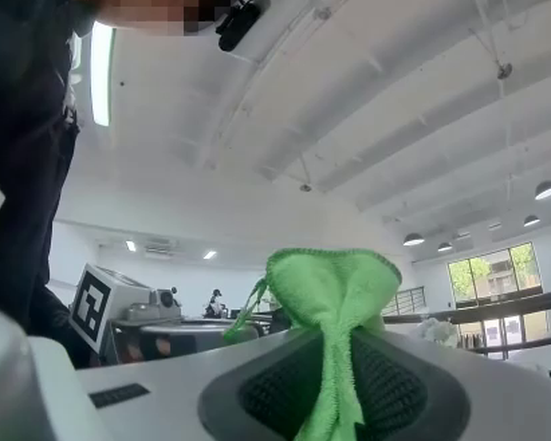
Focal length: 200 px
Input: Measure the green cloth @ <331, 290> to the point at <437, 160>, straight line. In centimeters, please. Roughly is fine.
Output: 453
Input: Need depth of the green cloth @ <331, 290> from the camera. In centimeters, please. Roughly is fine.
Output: 11
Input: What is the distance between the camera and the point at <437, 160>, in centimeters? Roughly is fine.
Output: 311
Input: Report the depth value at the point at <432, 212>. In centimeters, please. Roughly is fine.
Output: 436
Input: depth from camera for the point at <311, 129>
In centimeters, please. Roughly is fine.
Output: 292
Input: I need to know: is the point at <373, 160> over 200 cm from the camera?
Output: Yep
